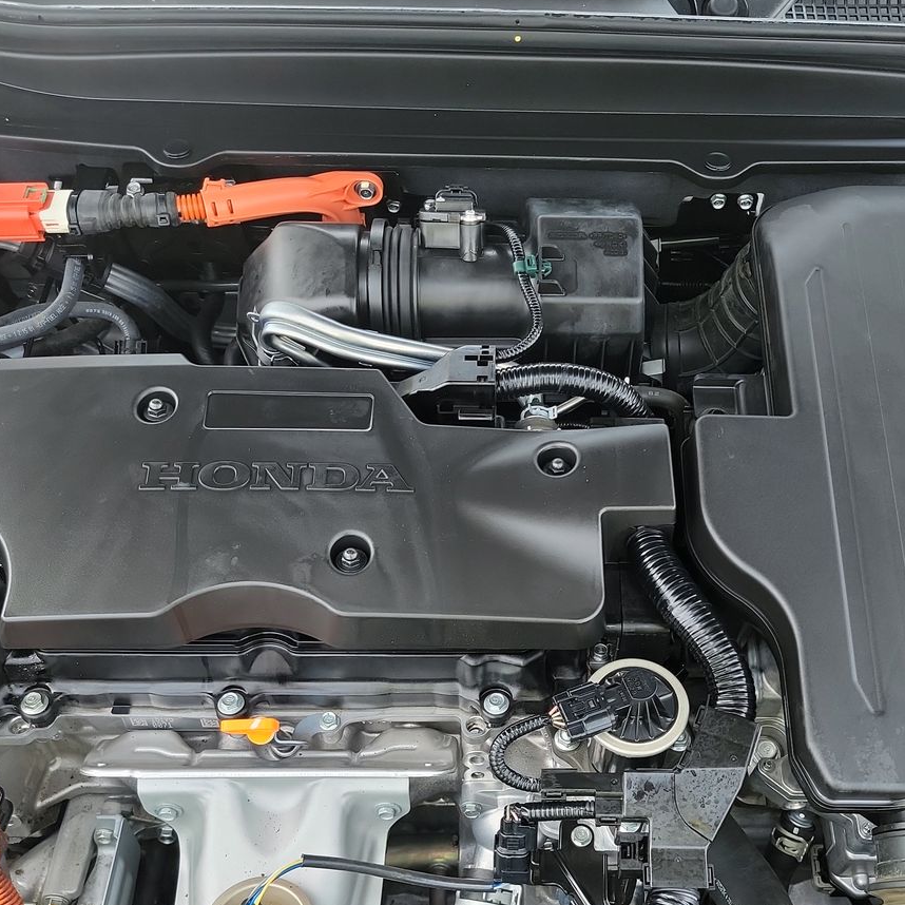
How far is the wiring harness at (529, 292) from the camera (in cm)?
74.5
